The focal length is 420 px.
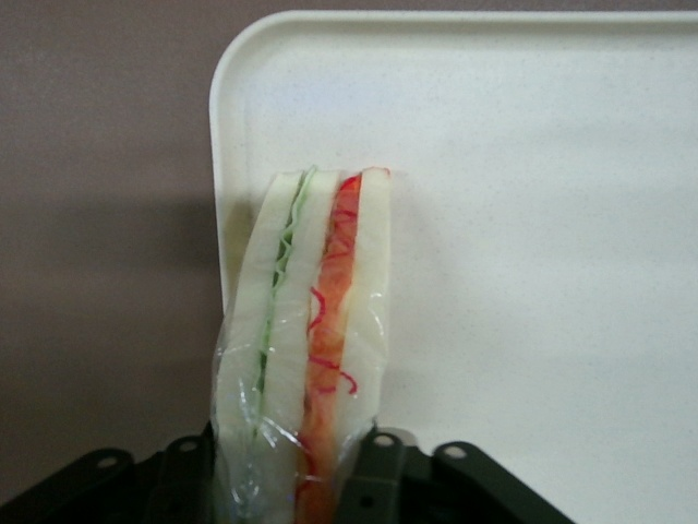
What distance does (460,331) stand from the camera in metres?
0.192

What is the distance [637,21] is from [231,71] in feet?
0.512

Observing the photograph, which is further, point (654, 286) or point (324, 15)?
point (654, 286)

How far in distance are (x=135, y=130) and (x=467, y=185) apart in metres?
0.142

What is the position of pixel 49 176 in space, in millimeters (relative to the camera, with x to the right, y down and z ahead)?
(-133, -40, 185)

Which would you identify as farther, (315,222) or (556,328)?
(556,328)

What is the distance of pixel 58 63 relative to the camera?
17.3cm

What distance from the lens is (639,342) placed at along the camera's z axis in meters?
0.190

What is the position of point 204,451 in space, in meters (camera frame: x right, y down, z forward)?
(-0.039, 0.049, 0.112)

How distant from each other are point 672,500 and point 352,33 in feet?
0.870

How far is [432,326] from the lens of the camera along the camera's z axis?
0.631 feet

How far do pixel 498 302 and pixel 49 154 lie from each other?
207mm

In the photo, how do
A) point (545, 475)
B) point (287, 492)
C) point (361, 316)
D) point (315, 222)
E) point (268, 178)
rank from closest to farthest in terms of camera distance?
point (287, 492) → point (361, 316) → point (315, 222) → point (268, 178) → point (545, 475)

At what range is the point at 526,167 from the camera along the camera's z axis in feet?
0.568

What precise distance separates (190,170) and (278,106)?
4.8 cm

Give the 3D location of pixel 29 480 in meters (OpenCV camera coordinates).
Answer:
(-0.173, 0.115, 0.227)

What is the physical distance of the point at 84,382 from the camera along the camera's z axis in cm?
21.1

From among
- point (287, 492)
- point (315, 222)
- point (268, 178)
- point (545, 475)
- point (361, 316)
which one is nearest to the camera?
point (287, 492)

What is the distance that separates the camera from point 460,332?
0.632 feet

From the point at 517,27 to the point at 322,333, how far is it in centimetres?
13.7

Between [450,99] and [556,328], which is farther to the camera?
[556,328]

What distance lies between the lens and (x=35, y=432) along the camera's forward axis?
219mm

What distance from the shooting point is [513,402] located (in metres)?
0.201
